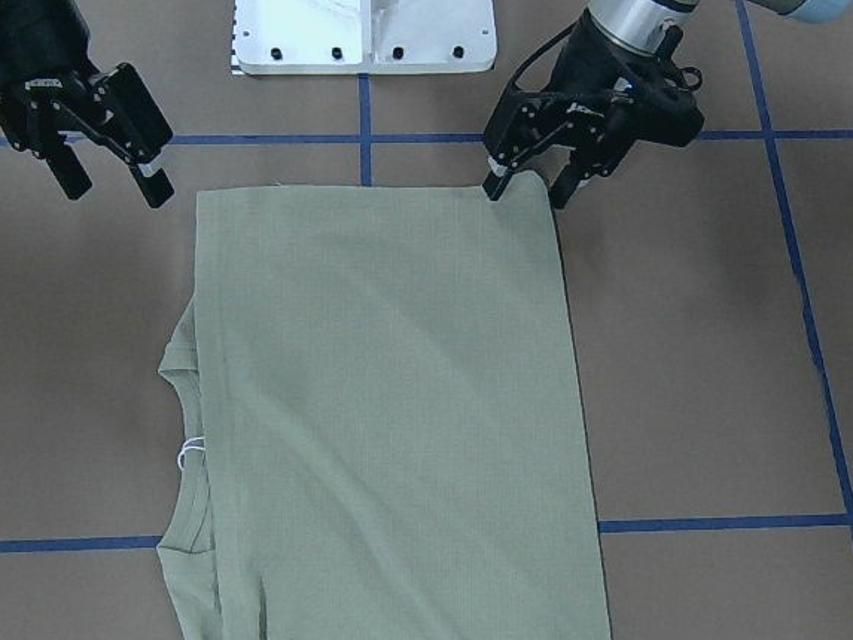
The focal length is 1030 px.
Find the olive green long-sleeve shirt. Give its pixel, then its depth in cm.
(381, 532), 80.8 cm
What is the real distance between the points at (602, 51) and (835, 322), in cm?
33.3
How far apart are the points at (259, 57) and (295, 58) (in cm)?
3.6
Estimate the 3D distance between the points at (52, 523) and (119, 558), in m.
0.06
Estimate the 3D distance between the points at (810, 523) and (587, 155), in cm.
36.8
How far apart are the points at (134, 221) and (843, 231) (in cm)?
66.8
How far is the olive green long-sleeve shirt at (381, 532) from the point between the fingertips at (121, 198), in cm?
32.4
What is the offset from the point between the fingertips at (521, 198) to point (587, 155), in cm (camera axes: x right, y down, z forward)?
5.5, -3.0, -4.1
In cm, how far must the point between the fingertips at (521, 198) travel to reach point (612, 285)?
11.6
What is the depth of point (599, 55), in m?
0.81
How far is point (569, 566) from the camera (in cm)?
81.6
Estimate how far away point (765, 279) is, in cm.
95.6
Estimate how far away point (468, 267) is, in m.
0.92
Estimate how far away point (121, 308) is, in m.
0.91
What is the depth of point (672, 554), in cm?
84.0
